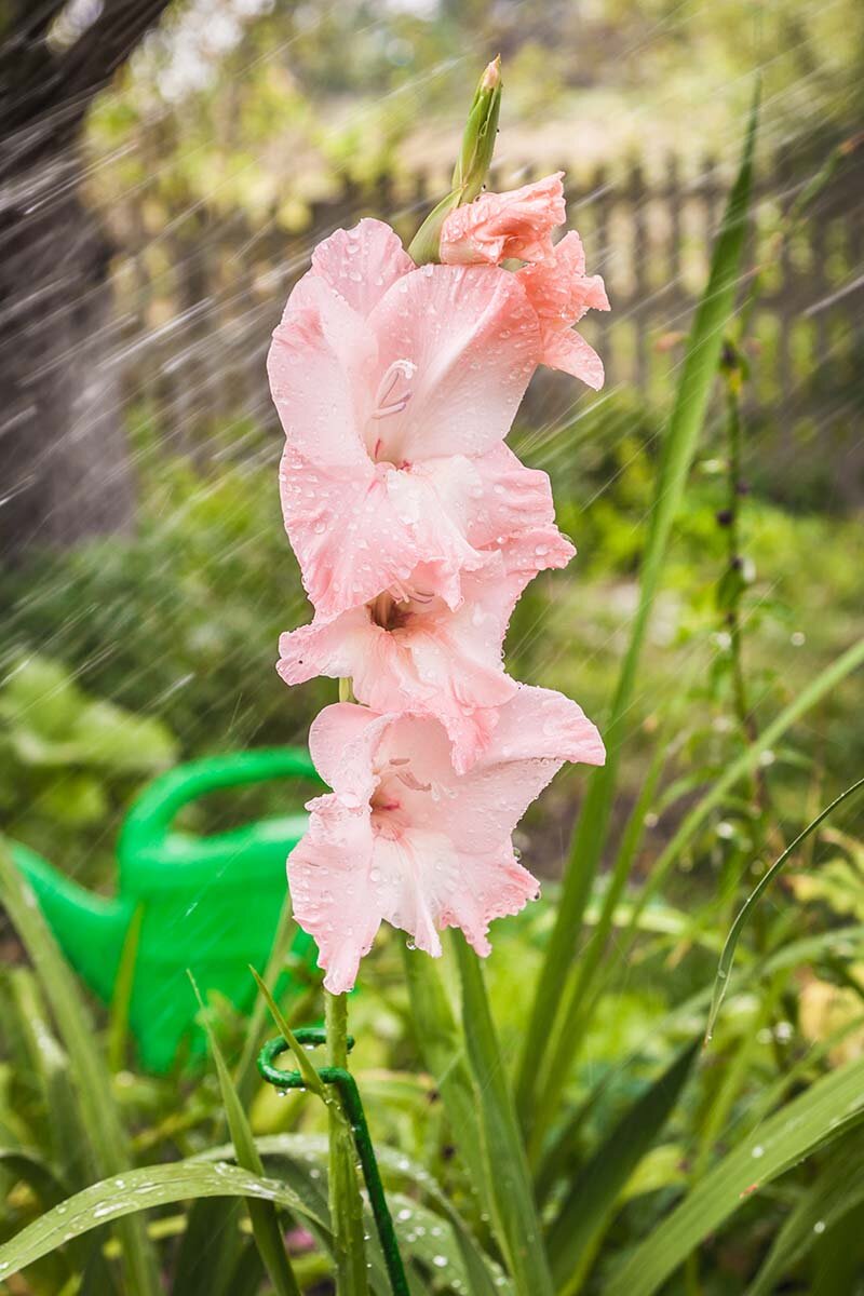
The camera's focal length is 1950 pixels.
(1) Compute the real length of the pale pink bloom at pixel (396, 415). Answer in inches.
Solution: 4.2 inches
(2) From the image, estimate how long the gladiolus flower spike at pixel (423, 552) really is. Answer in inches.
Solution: 10.9 inches
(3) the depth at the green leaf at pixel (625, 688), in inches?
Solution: 31.6 inches
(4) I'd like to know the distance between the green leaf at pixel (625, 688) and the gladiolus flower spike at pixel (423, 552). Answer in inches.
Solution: 10.4 inches
